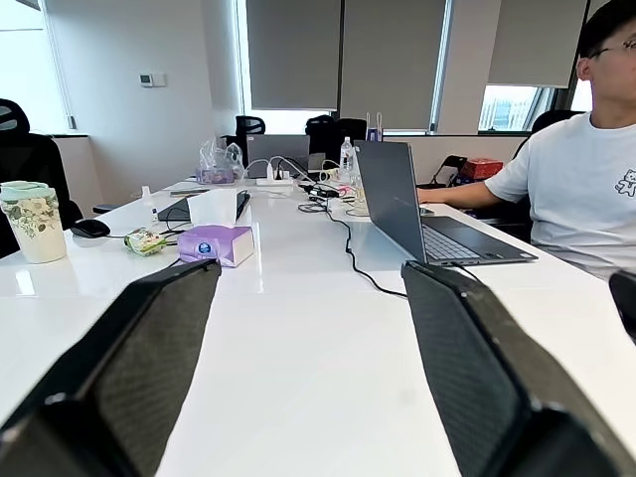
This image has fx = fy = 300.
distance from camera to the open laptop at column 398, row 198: 24.8 in
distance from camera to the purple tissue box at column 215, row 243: 23.8 in
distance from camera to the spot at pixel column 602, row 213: 33.4 in
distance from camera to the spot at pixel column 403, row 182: 22.8 in
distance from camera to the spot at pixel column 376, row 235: 31.8 in
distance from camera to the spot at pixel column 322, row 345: 15.6 in
